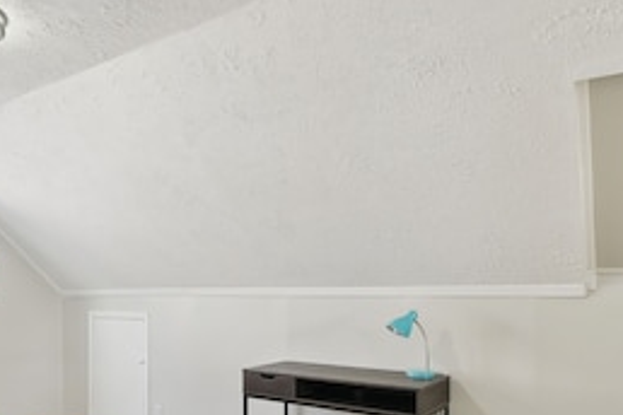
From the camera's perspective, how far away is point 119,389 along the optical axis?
4.48 meters

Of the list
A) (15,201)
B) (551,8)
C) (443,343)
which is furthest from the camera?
(15,201)

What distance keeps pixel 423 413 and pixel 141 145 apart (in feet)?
7.15

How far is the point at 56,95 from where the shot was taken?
314cm

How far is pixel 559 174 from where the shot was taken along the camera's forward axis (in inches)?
102

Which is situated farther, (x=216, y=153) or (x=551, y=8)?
(x=216, y=153)

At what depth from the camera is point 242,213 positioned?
11.2 feet

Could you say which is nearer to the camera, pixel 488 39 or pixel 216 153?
pixel 488 39

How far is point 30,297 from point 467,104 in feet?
13.9

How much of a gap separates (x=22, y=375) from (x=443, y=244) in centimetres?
393

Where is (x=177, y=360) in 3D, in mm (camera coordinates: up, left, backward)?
(-1274, 1124, -4206)

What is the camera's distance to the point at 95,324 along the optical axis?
4784 millimetres

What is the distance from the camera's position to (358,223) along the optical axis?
3164mm

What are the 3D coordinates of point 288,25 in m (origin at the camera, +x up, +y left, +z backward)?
(0.70, 0.13, -2.39)

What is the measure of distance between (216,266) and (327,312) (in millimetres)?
883

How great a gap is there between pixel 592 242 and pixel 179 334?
9.60 feet

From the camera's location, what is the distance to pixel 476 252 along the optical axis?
120 inches

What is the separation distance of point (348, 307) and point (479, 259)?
91cm

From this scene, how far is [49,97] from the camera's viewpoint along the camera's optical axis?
317 centimetres

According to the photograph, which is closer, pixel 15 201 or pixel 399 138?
pixel 399 138

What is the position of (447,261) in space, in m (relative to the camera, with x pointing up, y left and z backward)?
(-0.34, -0.72, -3.16)

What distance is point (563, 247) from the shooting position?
285cm

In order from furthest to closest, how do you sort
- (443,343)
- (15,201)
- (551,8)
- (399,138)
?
1. (15,201)
2. (443,343)
3. (399,138)
4. (551,8)
